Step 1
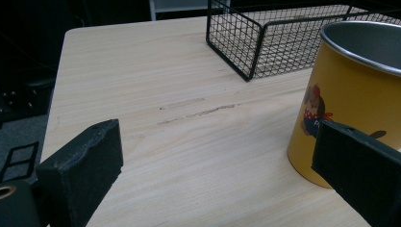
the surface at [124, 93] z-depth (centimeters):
27.0
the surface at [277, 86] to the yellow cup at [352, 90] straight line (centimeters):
17.7
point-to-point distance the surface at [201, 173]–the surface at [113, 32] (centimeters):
36.9
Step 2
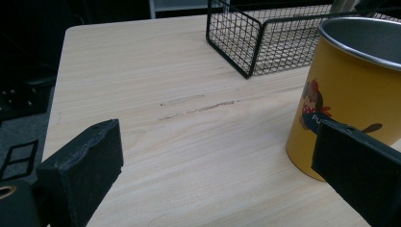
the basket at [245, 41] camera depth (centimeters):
40.2
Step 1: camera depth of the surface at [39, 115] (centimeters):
119.1
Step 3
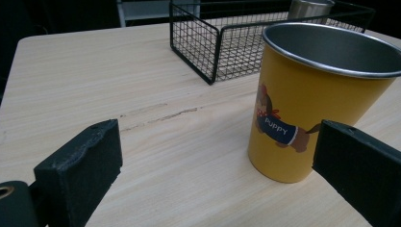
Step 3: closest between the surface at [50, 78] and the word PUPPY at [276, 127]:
word PUPPY at [276, 127]
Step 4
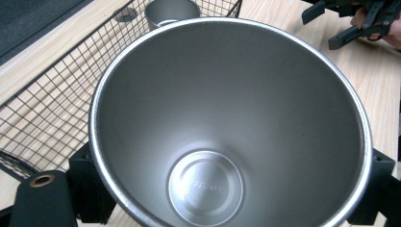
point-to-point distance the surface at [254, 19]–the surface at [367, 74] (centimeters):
22.9
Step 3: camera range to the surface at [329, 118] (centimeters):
12.4
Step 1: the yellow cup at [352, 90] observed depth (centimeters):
11.7
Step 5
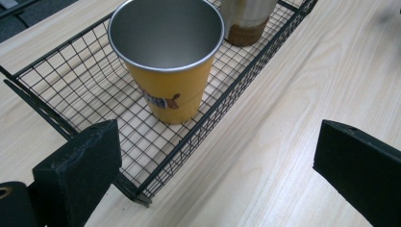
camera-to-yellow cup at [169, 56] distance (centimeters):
23.2
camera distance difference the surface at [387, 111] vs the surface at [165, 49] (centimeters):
4.2
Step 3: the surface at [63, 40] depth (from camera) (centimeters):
39.9
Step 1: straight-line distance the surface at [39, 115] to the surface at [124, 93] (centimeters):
124.1
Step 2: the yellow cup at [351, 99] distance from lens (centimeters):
12.3
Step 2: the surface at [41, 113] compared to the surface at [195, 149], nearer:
surface at [195, 149]
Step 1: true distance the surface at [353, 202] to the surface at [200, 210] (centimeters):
10.9
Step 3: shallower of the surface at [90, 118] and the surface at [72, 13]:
surface at [90, 118]
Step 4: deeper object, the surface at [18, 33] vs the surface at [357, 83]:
surface at [18, 33]
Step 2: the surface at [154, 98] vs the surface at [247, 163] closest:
surface at [247, 163]
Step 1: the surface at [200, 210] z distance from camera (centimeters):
15.9
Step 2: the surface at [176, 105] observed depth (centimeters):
25.2
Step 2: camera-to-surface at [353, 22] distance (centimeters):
15.8
